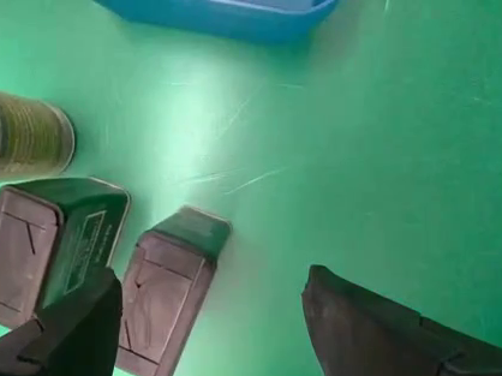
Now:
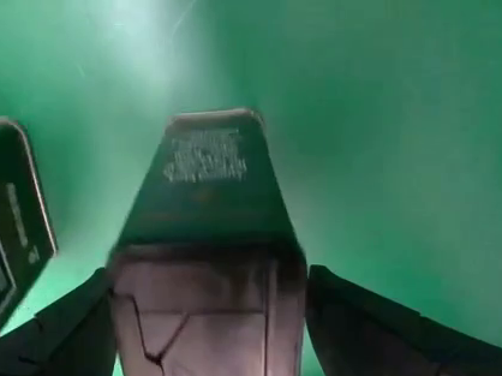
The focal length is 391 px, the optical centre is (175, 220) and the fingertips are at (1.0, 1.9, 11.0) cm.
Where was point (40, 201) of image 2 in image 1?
[115, 239]
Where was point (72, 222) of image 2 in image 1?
[122, 256]
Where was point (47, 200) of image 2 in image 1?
[119, 240]
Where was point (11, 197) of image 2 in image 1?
[107, 232]
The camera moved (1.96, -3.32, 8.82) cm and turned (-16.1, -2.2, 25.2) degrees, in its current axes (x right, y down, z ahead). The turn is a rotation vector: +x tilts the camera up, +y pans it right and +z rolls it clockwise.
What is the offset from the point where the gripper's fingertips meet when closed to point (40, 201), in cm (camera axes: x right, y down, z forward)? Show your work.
Match in image 1: (115, 239)
Lens distortion: small
With the camera's turn undone = (115, 239) rotated by (16.1, 2.2, -25.2) degrees = (119, 152)
Parallax in x = 119 - 40 = 79 px
Pixels from centre = 119 - 175 = -56 px
Depth = (focal length * move right - pixels from centre * move ahead) / parallax = (391 * 1.96 - (-56) * 8.82) / 79 = (766.36 - (-493.92)) / 79 = 1260.28 / 79 = 16.0 cm
Right of the camera = (x - centre x) * depth / focal length = (40 - 175) * 16.0 / 391 = -5.5 cm
Down from the camera = (y - centre y) * depth / focal length = (201 - 220) * 16.0 / 391 = -0.8 cm
From the fingertips = (right, down, depth) - fingertips = (-5.5, -0.8, 16.0) - (1.0, 1.9, 11.0) = (-6.5, -2.7, 5.0) cm
Between the fingers? no
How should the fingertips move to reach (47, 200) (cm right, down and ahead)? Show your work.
Match in image 1: (119, 240)
Lens distortion: small
With the camera's turn undone = (119, 240) rotated by (16.1, 2.2, -25.2) degrees = (123, 152)
Parallax in x = 123 - 47 = 76 px
Pixels from centre = 123 - 175 = -52 px
Depth = (focal length * move right - pixels from centre * move ahead) / parallax = (391 * 1.96 - (-52) * 8.82) / 76 = (766.36 - (-458.64)) / 76 = 1225 / 76 = 16.1 cm
Right of the camera = (x - centre x) * depth / focal length = (47 - 175) * 16.1 / 391 = -5.3 cm
Down from the camera = (y - centre y) * depth / focal length = (200 - 220) * 16.1 / 391 = -0.8 cm
From the fingertips = (right, down, depth) - fingertips = (-5.3, -0.8, 16.1) - (1.0, 1.9, 11.0) = (-6.3, -2.7, 5.1) cm
Between the fingers? no
